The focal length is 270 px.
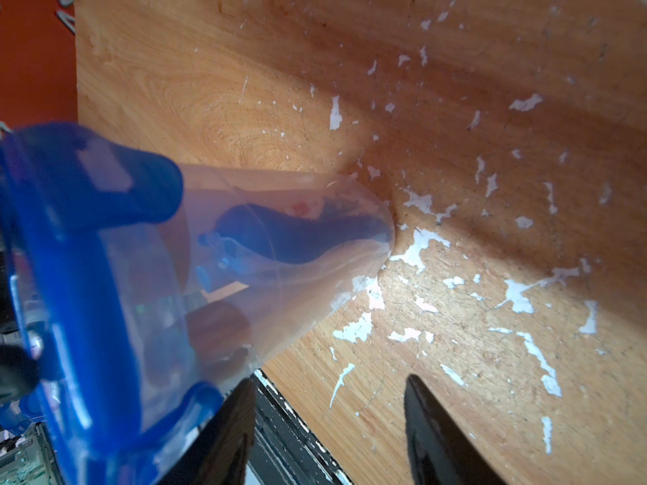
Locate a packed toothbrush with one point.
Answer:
[287,235]

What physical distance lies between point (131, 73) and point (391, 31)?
330 mm

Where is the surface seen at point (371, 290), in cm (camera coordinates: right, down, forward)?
(3.2, 3.0, 18.2)

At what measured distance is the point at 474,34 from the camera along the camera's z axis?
12.4 cm

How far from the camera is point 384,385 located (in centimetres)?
18.9

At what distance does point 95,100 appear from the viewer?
1.319 ft

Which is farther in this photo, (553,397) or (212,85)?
(212,85)

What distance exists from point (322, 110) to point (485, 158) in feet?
0.34

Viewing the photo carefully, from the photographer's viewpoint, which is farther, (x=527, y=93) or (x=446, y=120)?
(x=446, y=120)

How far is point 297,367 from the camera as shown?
24.0 cm

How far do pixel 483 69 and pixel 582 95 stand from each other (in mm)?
41

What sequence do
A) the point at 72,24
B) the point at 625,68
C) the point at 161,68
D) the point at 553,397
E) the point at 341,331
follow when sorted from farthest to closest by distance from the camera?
the point at 72,24 → the point at 161,68 → the point at 341,331 → the point at 553,397 → the point at 625,68

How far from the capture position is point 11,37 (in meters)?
0.39

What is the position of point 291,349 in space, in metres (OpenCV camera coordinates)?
(-0.028, 0.087, 0.241)

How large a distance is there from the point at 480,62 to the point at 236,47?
18.3cm

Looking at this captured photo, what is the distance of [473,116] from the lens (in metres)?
0.13

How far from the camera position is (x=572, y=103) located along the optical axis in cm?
10.8

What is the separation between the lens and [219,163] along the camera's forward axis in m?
0.26
